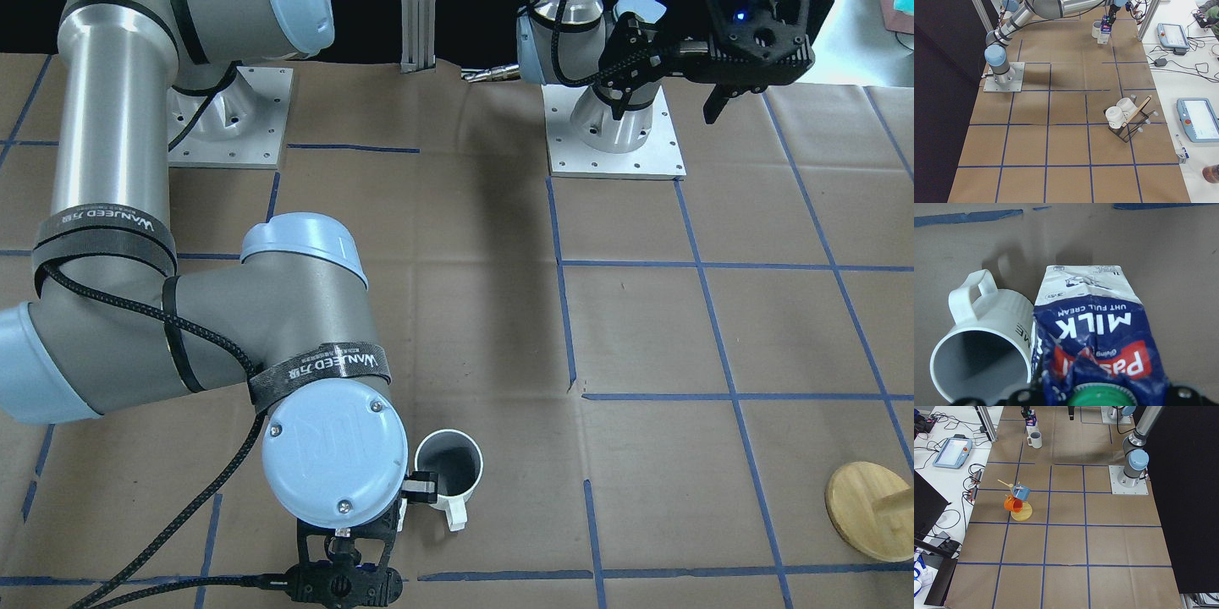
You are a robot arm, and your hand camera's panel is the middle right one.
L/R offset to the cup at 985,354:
left by 11 centimetres
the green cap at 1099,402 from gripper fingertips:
4 centimetres
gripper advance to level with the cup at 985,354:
14 centimetres
